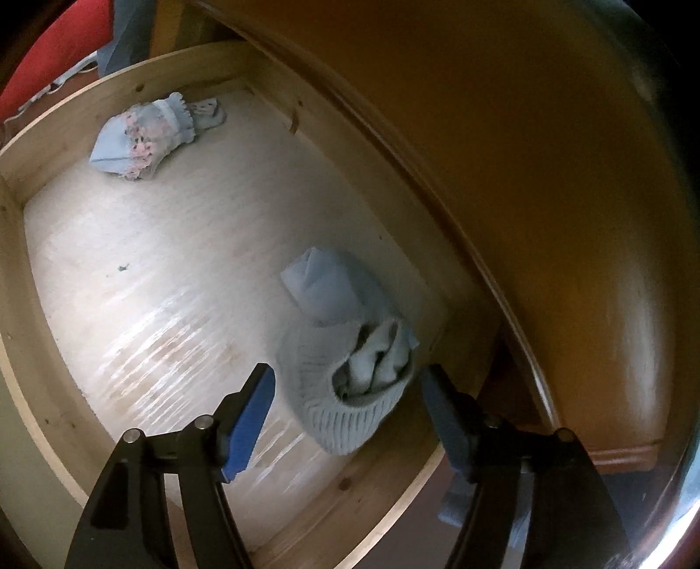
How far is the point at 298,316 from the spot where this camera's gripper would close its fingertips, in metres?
0.068

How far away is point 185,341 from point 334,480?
0.444 ft

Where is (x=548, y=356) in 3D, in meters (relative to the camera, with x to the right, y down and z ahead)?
(0.069, 0.020, 0.073)

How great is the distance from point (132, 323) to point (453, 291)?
0.257 meters

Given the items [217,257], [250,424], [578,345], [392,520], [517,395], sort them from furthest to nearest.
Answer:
[217,257] → [517,395] → [392,520] → [250,424] → [578,345]

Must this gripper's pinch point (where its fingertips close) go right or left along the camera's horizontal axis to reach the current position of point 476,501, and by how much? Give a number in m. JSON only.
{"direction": "right", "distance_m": 0.028}

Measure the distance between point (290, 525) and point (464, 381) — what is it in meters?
0.158

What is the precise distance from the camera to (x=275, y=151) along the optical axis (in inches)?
8.23

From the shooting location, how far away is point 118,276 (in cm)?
12.7

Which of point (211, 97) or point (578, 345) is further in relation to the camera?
point (211, 97)

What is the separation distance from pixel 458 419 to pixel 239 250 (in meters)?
0.165

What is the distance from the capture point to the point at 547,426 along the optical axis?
0.307 ft

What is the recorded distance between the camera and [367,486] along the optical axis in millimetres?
134

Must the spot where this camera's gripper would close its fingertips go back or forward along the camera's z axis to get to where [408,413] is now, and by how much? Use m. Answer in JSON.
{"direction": "forward", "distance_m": 0.048}

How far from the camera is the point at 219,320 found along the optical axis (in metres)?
0.156

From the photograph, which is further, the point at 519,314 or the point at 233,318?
the point at 233,318

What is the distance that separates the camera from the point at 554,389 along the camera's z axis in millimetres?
77

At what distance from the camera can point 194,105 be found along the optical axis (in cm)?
17.5

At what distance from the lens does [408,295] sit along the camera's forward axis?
0.774 feet

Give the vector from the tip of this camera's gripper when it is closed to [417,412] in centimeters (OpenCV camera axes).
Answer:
(4.7, 4.3, 4.2)

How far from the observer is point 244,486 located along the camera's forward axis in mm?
130

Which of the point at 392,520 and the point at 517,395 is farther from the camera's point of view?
the point at 517,395

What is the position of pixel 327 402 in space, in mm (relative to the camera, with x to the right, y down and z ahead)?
(-10, 47, 115)

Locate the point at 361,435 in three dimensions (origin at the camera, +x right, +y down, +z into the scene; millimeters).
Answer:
(7, 70, 125)

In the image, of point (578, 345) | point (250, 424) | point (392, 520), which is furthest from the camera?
point (392, 520)

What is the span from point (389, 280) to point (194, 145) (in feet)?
0.680

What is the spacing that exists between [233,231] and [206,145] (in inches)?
3.54
